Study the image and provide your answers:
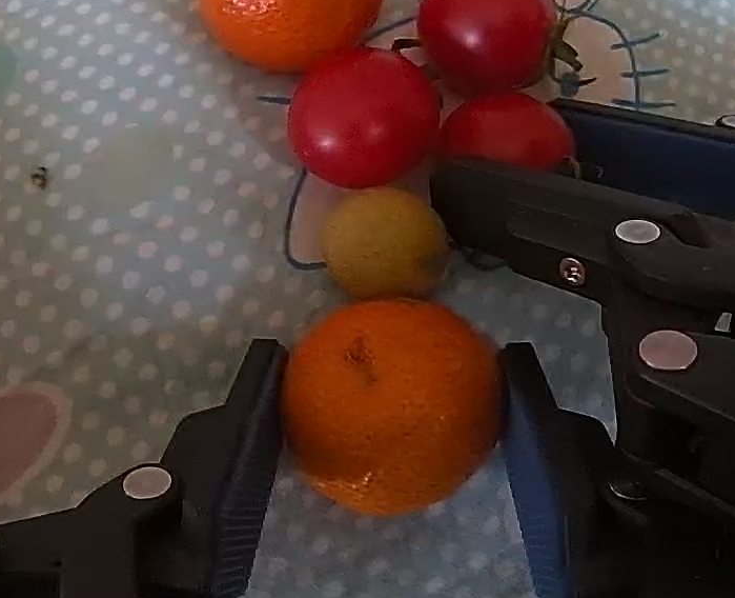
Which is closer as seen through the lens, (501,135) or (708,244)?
(708,244)

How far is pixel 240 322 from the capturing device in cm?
12.6

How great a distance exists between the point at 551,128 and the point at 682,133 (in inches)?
1.10

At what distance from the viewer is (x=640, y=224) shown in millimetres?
91

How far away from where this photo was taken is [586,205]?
0.101 meters

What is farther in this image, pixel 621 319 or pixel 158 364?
pixel 158 364

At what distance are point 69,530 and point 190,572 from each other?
0.016 m

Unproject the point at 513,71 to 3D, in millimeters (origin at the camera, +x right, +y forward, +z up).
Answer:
(32, 131, 49)

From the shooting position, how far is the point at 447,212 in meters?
0.125

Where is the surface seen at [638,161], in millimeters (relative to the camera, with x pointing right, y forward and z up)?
(58, 128, 28)

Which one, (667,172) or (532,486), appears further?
(667,172)

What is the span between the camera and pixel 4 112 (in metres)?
0.127

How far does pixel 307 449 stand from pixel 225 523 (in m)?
0.029

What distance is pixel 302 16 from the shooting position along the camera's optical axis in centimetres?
12.0

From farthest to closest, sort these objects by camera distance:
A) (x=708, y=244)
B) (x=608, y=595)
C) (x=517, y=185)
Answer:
(x=517, y=185) → (x=708, y=244) → (x=608, y=595)

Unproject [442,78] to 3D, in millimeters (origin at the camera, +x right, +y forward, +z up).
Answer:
(17, 140, 49)

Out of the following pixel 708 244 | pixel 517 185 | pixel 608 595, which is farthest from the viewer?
pixel 517 185

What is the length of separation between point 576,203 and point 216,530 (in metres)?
0.074

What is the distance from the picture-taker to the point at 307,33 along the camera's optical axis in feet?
0.402

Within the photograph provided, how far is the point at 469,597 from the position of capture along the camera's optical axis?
0.373 feet

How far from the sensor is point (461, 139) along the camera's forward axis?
12.7 centimetres

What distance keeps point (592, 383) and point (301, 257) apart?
0.211ft

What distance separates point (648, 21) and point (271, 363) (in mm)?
132
